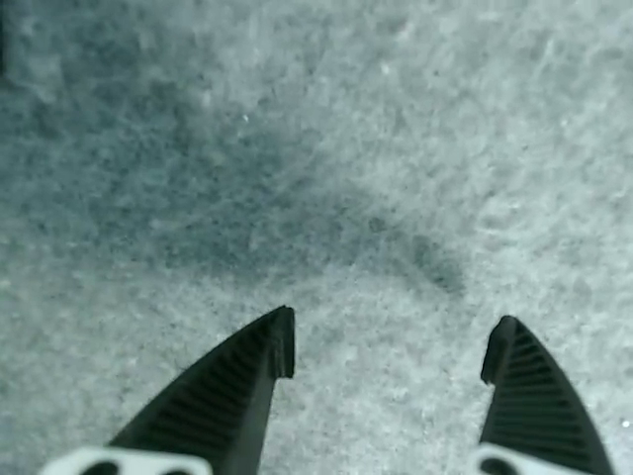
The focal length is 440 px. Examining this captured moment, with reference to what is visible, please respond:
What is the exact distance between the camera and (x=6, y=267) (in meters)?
0.14

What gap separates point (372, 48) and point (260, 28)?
3.0 centimetres

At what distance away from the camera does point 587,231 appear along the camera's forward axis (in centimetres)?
12.9

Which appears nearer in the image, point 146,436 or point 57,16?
point 146,436

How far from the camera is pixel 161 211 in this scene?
130 mm

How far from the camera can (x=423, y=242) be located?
0.429 feet

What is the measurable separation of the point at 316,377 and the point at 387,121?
0.266 feet

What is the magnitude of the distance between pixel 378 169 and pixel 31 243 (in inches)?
4.12

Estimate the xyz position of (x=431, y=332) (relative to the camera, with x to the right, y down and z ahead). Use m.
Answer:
(0.032, 0.029, 0.138)

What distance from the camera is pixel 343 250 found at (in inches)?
5.19

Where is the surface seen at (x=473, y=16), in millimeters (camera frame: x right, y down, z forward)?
(38, -58, 117)

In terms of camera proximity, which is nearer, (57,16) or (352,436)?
(57,16)

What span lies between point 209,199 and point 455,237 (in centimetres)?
7.2

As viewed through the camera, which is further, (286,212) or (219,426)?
(286,212)

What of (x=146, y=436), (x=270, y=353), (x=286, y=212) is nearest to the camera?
(x=146, y=436)

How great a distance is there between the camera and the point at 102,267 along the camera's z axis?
0.13 metres

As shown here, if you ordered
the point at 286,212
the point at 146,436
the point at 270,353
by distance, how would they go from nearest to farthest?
the point at 146,436
the point at 270,353
the point at 286,212

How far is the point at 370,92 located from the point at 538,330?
0.09 m

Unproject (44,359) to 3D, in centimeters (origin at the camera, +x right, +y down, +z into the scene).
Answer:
(-9.0, 3.8, 14.2)

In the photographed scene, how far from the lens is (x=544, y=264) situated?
0.13 meters

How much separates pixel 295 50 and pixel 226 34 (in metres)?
0.02

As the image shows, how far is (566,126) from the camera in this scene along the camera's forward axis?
0.12 meters

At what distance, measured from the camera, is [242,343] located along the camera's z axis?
106mm
